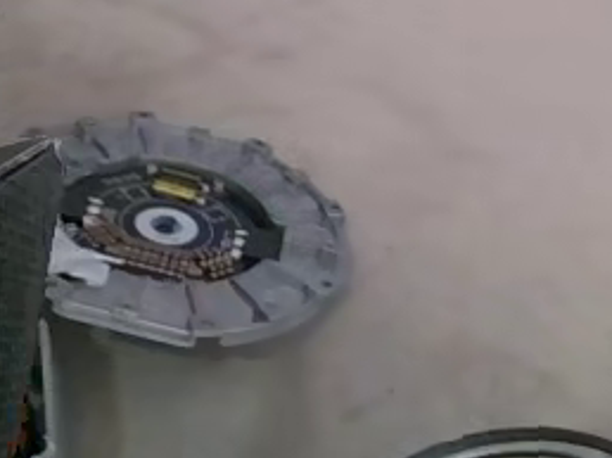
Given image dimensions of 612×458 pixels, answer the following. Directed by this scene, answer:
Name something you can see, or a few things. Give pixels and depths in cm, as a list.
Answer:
- lid [171,238]: 21.2 cm

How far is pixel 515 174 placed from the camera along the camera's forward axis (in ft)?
0.873

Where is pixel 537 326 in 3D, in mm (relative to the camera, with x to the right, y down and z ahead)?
(54, 22, 223)

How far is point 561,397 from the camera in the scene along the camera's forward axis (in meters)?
0.206

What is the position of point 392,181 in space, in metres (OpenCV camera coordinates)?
(0.025, -0.014, 0.265)

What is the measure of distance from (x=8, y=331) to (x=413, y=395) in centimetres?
13.5

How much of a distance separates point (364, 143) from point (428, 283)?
0.058 meters

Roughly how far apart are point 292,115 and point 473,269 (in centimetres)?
8.0

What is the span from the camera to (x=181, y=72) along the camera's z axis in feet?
0.994

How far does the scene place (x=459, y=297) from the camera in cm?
23.1

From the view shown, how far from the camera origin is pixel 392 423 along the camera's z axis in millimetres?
201

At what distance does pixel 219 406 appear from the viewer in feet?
0.683

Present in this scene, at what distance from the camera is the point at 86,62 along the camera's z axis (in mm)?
306

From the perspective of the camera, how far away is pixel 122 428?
204mm

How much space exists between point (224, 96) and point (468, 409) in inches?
5.29
